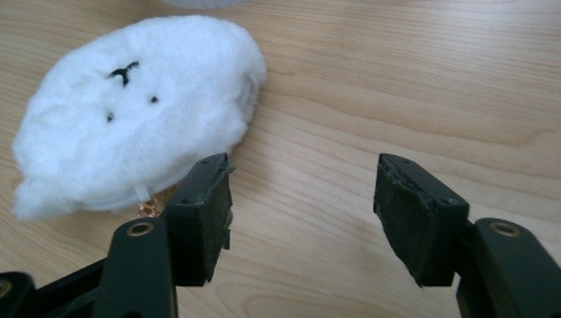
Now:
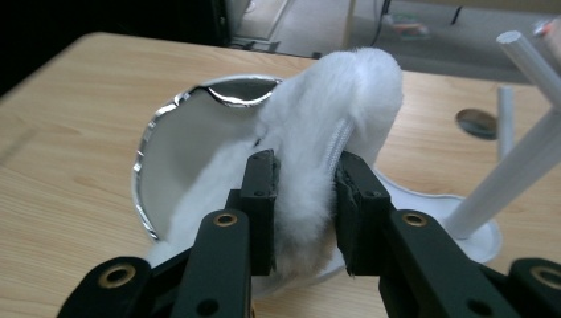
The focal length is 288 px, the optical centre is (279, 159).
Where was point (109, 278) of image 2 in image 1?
on the gripper
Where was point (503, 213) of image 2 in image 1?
out of view
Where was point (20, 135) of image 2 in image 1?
out of view
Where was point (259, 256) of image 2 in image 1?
on the gripper
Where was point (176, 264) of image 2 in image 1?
on the gripper
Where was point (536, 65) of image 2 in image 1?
out of view
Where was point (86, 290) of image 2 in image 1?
on the gripper
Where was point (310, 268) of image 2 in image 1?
moved
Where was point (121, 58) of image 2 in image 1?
out of view
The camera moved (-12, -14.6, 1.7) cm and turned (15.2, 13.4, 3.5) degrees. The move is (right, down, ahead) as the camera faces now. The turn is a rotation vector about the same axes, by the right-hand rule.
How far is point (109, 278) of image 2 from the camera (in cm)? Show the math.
Match in image 1: it moves with the camera, so can't triangulate
Estimated depth ≈ 5.7 cm
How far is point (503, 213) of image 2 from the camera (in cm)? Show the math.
Match in image 1: out of view, so can't triangulate
Estimated depth ≈ 24.3 cm
